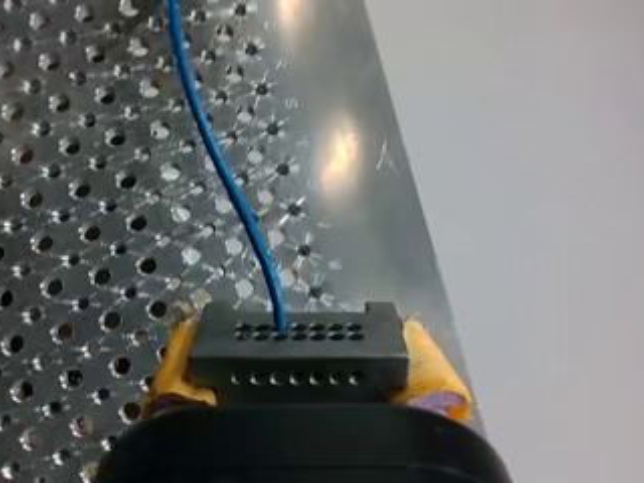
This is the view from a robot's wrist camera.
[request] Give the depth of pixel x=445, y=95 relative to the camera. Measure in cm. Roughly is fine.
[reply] The camera sees pixel x=445, y=95 at a depth of 31 cm.
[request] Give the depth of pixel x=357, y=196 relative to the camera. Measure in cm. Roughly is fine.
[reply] The camera sees pixel x=357, y=196 at a depth of 29 cm.
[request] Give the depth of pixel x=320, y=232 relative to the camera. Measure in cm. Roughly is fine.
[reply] The camera sees pixel x=320, y=232 at a depth of 28 cm.
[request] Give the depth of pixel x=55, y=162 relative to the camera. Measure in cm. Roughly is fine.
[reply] The camera sees pixel x=55, y=162 at a depth of 26 cm.
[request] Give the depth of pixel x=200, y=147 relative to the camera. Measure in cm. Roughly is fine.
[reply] The camera sees pixel x=200, y=147 at a depth of 28 cm.
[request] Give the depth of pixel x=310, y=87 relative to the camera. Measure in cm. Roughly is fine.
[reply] The camera sees pixel x=310, y=87 at a depth of 29 cm.
